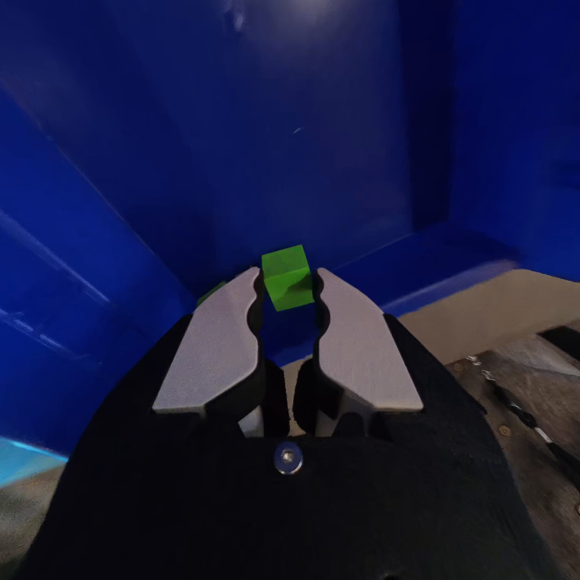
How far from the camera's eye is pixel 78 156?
0.370ft

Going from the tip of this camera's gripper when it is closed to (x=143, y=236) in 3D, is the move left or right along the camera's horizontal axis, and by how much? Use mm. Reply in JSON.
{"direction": "left", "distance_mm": 83}

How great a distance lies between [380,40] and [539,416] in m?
0.405

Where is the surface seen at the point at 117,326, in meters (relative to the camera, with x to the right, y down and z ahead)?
(-0.075, 0.016, 0.105)

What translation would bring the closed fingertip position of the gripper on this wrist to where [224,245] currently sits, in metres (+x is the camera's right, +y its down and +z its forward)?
(-0.040, -0.018, 0.007)

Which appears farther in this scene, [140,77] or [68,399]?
[140,77]

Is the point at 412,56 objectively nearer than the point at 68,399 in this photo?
No

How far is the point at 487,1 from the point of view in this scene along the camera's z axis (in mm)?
94

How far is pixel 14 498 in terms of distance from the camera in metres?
1.682

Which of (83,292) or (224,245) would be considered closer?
(83,292)

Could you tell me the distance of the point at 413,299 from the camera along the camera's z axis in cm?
13.8

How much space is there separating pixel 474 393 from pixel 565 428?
0.085 metres

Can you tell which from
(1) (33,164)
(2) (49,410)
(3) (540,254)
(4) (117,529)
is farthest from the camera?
(3) (540,254)

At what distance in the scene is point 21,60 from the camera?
3.73 inches

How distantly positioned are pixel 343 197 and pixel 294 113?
5.1 cm

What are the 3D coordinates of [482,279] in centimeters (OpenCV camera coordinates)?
(11.0, -0.6, 13.9)

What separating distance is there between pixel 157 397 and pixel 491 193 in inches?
6.95

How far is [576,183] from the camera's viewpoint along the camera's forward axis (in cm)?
9.6

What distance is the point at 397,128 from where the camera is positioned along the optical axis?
0.131m

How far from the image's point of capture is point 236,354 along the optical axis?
77 millimetres

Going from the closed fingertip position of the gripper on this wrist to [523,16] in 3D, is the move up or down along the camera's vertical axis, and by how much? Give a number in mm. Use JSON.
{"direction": "up", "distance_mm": 88}

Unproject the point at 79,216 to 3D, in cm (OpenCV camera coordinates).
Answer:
(-9.2, -3.2, 10.6)

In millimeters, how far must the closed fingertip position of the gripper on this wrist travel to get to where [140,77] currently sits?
110

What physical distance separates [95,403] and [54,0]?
5.74 inches

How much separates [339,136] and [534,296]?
0.255 meters

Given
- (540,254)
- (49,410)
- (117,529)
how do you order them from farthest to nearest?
(540,254)
(49,410)
(117,529)

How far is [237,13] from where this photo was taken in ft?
0.319
